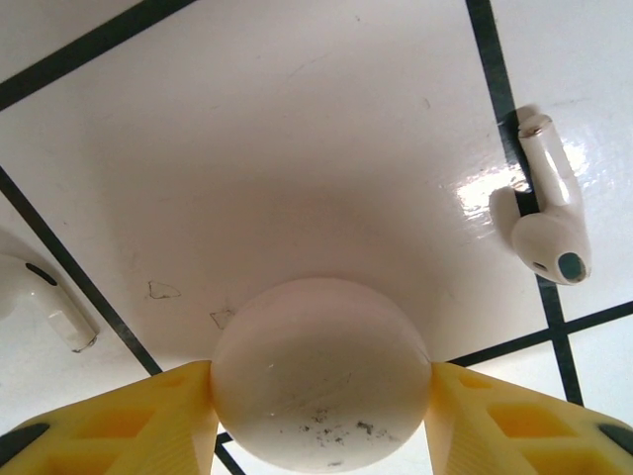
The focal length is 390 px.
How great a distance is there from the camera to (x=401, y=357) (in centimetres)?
7.9

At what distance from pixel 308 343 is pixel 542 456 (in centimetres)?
4.1

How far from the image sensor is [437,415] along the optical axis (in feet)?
0.27

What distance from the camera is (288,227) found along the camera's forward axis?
8.6cm

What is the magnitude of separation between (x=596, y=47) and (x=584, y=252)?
0.122 ft

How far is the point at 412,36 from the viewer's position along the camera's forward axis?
0.228ft

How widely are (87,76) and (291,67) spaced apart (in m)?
0.04

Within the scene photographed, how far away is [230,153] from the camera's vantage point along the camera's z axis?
79mm

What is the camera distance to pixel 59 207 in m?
0.08

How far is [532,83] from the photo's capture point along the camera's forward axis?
0.238ft

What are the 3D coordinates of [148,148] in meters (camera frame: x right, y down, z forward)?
(-0.034, -0.018, 0.079)

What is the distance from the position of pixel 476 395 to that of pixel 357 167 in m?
0.05

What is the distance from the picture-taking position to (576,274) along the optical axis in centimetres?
7.2

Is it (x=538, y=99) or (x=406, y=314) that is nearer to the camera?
(x=538, y=99)

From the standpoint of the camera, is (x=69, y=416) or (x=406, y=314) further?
(x=406, y=314)

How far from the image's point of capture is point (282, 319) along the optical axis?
0.255 feet

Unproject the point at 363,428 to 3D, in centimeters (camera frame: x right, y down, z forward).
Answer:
(1.0, 4.1, 8.3)

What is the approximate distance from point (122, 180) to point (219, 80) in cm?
3.0

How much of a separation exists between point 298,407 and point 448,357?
43 millimetres

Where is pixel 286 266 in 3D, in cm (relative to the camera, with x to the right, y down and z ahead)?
(-0.6, 0.6, 9.0)
